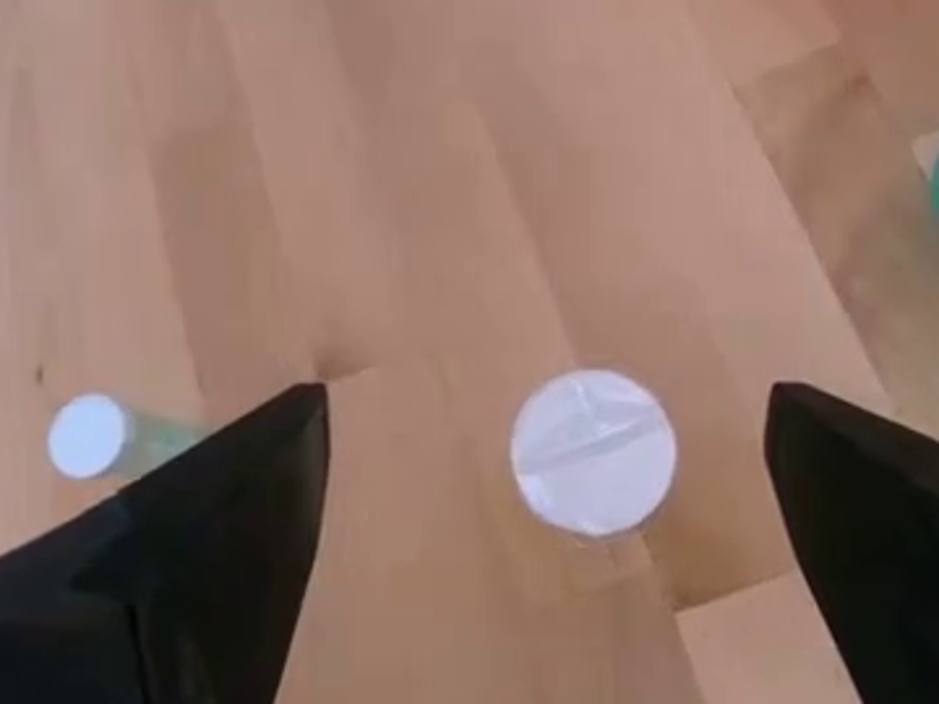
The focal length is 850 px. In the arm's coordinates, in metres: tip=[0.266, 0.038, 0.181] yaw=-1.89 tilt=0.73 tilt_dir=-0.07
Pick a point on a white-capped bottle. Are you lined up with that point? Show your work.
White-capped bottle: pixel (593, 449)
Where the gripper would land if it went straight down: (611, 505)
Error right in the image ≈ -0.004 m
Error up in the image ≈ 0.015 m
Image right, in the arm's axes = (cos(yaw), sin(yaw)) = (cos(-1.89), sin(-1.89)) = (-0.314, -0.949)
Image up, in the arm's axes = (-sin(yaw), cos(yaw)) = (0.949, -0.314)
Move = error right × image right + error up × image up = -0.004 × (-0.314, -0.949) + 0.015 × (0.949, -0.314) = (0.015, -0.001) m
Goal = tip + move = (0.266, 0.038) + (0.015, -0.001) = (0.281, 0.037) m
Length of the move = √(0.015² + (-0.001)²) = 0.015 m
Lined up (within 0.02 m)? 0.015 < 0.02, so yes
